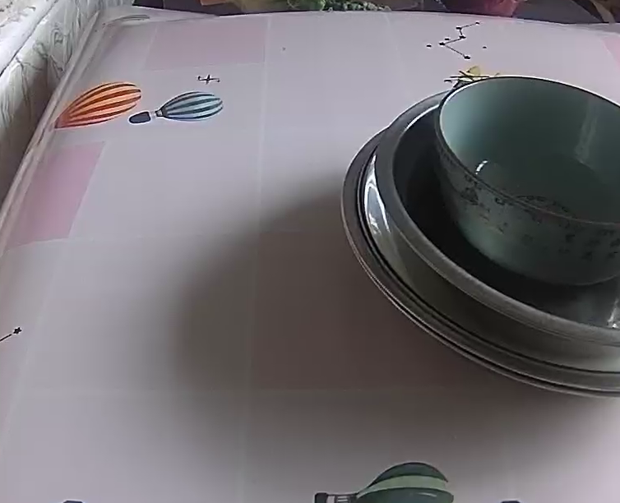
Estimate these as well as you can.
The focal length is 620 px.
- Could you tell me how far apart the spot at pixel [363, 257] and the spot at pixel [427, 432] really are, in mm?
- Straight line: 74 mm.
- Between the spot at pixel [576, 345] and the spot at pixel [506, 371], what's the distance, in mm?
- roughly 27 mm
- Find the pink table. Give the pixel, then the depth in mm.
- [163, 314], 273 mm
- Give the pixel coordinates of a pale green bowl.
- [561, 189]
